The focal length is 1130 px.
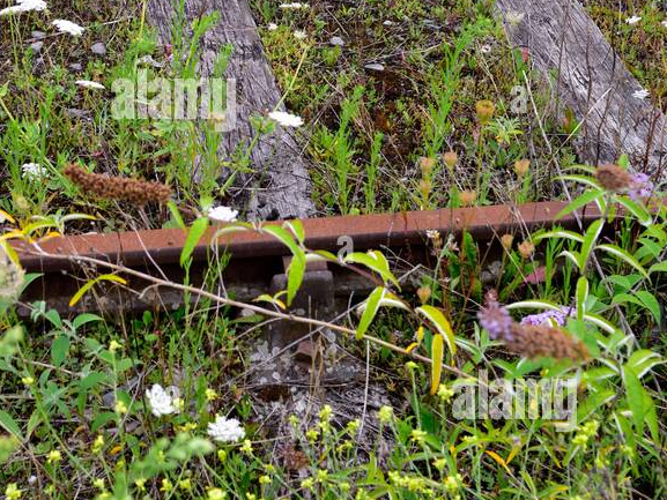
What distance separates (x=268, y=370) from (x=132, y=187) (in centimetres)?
63

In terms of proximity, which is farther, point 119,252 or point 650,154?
point 650,154

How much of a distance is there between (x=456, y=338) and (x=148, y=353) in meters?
0.74

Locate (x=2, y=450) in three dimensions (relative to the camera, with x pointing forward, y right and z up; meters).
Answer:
(1.58, -0.47, -0.29)

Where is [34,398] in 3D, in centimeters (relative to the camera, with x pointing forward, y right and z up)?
(264, -71, -35)

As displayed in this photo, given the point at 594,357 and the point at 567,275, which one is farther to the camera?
the point at 567,275

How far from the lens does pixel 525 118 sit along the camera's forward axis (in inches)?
144

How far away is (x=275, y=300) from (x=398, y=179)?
0.86 meters

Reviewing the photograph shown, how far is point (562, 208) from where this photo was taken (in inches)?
121

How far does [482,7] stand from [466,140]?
29.0 inches

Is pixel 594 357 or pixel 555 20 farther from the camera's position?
pixel 555 20

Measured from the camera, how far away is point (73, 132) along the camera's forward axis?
335 centimetres

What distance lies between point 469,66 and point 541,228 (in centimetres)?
101

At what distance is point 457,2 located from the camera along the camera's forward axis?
418cm

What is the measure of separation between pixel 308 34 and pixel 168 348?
157cm

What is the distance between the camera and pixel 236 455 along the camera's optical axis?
8.51 feet

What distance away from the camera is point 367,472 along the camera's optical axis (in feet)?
8.47

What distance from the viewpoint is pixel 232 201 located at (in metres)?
3.25

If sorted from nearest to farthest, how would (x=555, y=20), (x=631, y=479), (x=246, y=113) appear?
(x=631, y=479) → (x=246, y=113) → (x=555, y=20)

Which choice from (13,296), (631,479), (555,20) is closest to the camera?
(13,296)

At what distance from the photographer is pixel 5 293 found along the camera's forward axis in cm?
216

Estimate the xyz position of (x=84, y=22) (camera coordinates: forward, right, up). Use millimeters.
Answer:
(3861, -870, 800)

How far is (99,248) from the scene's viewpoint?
109 inches
